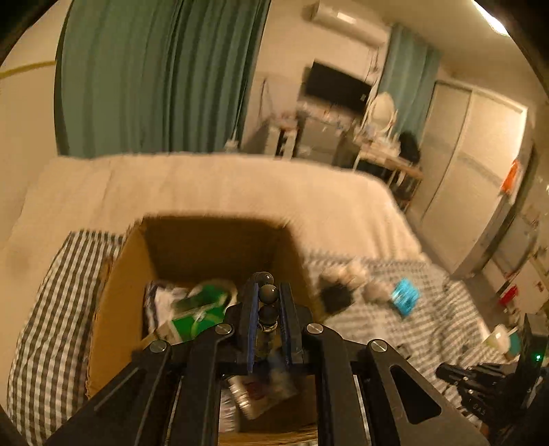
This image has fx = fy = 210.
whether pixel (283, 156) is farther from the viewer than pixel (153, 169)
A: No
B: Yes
B
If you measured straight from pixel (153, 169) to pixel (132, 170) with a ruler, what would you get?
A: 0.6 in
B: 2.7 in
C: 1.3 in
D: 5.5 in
B
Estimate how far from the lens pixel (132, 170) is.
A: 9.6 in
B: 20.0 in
B
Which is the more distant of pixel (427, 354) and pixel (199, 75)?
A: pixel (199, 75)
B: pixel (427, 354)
A
